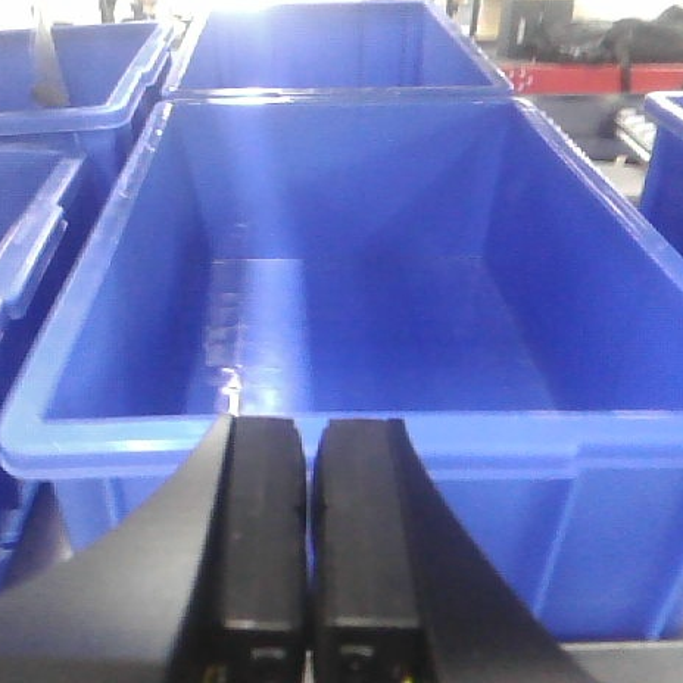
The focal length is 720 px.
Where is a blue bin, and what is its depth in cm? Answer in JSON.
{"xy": [396, 46], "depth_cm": 107.8}
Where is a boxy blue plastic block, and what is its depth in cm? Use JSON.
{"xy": [421, 262], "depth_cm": 75.0}
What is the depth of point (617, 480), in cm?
31.8
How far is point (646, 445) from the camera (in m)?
0.304
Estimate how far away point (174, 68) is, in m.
0.787
